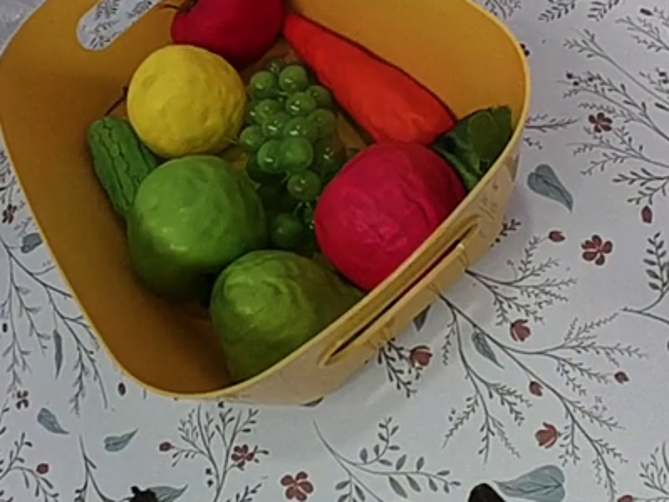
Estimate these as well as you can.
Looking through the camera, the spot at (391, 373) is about 293 millimetres away.
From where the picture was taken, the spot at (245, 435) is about 301 millimetres away.
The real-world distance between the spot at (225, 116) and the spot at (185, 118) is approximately 25 millimetres.
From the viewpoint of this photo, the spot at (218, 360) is 295 millimetres away.
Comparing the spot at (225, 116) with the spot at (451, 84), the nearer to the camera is the spot at (451, 84).
